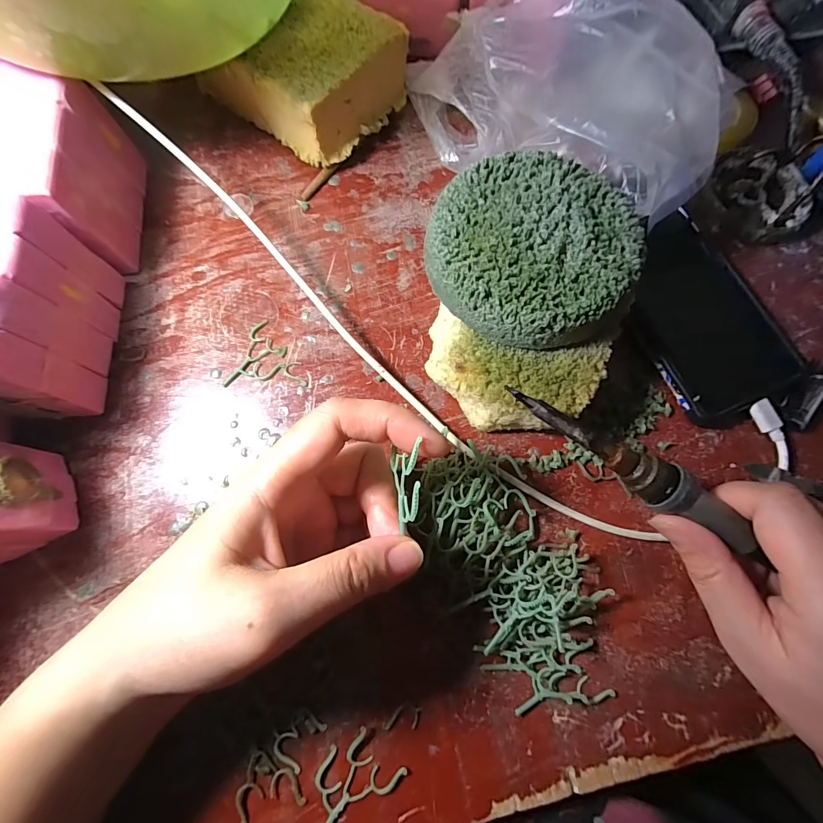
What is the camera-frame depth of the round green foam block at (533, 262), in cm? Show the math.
Edges: (423, 249), (644, 249)
Physical span parallel to the image plane ≈ 10.9 cm
Apparent span = 644 − 423 = 221 px
Focal length ≈ 400 px
Distance from the camera = focal length × physical span ÷ apparent span = 400 × 10.9 ÷ 221 = 19.7 cm
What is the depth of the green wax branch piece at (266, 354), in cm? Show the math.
Edges: (222, 384), (309, 384)
Physical span parallel to the image plane ≈ 5.2 cm
Apparent span = 309 − 222 = 87 px
Distance from the camera = focal length × physical span ÷ apparent span = 400 × 5.2 ÷ 87 = 23.9 cm
